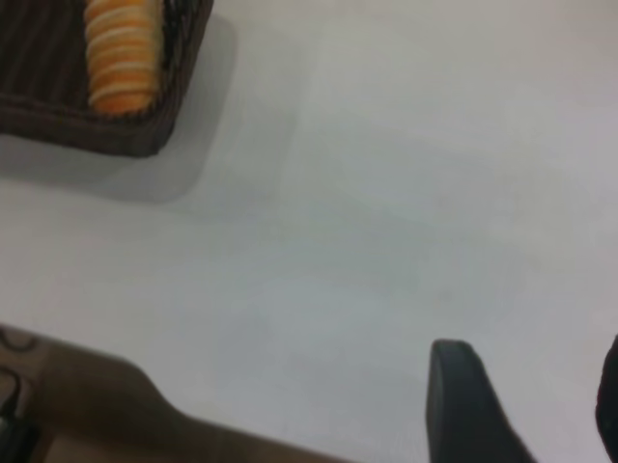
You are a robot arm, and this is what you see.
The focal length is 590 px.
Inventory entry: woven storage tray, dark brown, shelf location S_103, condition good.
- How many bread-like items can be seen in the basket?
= Just one
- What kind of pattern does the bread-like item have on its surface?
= It has spiral ridges that look like stripes running across it.
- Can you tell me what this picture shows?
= A mostly bare white tabletop with a dark basket holding a spiral bread-like item in the upper left corner, and black gripper fingers at the lower right.
- Is the basket near (106, 129) nearer to the point the photo was taken from than point (435, 95)? Reply YES or NO.
= YES
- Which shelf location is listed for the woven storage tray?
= S_103
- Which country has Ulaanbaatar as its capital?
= Mongolia
